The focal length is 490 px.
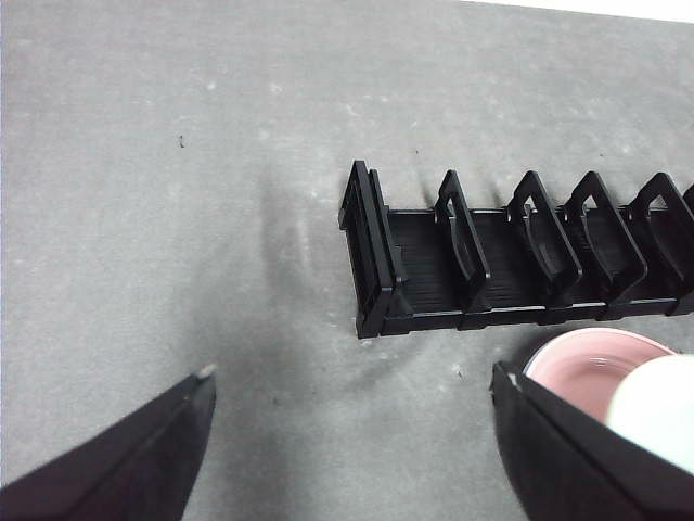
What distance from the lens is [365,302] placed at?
0.37m

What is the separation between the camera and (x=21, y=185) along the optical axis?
0.41m

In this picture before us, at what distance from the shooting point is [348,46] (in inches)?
23.47

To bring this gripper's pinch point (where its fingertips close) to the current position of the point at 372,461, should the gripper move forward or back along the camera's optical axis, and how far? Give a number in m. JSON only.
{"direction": "forward", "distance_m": 0.222}

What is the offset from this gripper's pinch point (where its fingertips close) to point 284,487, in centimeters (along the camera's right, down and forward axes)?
(-4.8, 12.0, 20.3)

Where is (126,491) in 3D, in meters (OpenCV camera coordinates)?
(-0.039, 0.039, 0.083)

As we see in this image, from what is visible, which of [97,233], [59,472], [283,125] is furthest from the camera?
[283,125]

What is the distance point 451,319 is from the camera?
40.3cm

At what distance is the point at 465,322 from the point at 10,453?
1.084ft

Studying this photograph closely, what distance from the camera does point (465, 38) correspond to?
650mm

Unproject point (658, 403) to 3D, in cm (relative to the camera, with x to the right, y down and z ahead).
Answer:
(21.9, 10.3, 35.7)

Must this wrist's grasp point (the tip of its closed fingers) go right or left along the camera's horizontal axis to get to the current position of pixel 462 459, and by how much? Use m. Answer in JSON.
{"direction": "right", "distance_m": 0.076}

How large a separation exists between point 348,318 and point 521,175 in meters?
0.26

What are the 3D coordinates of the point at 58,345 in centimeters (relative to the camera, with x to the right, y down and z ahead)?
(-21.0, 6.0, 34.9)

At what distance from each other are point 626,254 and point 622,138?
9.92 inches

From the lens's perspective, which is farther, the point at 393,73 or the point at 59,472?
the point at 393,73

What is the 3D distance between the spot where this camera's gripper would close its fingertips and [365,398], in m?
0.26

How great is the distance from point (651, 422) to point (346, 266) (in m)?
0.26

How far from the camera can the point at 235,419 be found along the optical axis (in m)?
0.34

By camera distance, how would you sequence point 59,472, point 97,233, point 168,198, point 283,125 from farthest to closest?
1. point 283,125
2. point 168,198
3. point 97,233
4. point 59,472

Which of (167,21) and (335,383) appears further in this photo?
(167,21)

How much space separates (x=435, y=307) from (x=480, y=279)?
2.18 inches

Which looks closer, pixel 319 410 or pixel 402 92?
pixel 319 410

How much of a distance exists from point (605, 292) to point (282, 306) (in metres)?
0.28

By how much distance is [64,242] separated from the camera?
392 millimetres

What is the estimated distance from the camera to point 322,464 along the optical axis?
338 mm

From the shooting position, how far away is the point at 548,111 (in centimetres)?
59.7
